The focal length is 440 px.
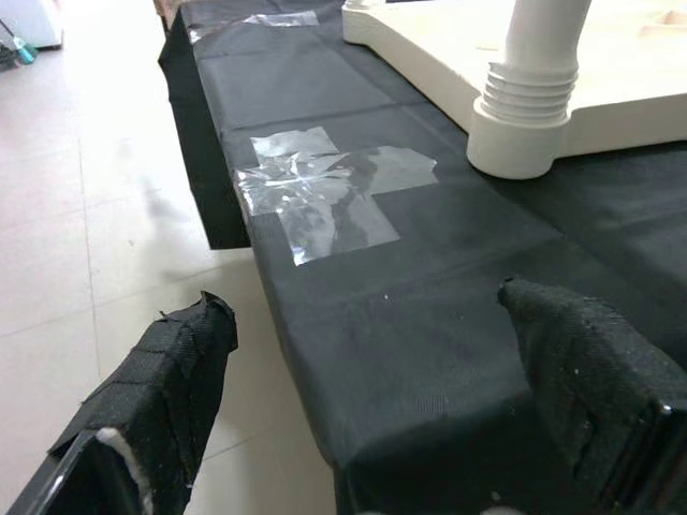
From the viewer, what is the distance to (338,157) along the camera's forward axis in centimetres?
28.6

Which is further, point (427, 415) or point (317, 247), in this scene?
point (317, 247)

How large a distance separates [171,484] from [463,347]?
0.392ft

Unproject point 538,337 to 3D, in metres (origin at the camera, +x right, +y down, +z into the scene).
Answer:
(0.040, 0.017, 0.090)

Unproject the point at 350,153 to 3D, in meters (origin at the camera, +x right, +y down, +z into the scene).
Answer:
(0.002, -0.067, 0.289)

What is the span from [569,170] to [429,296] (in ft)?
0.47

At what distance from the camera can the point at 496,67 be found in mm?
232

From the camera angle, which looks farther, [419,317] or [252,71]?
[252,71]

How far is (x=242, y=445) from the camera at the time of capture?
0.89 meters

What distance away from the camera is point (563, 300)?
8.4cm

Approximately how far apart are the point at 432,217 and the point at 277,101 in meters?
0.20

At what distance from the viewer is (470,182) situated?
255 millimetres

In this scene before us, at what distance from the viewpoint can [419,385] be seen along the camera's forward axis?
0.505 ft

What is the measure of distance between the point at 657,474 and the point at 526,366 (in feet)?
0.11

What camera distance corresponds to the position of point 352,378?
0.519 feet

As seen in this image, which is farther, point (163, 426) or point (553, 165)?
point (553, 165)

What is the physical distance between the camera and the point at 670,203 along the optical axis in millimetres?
235
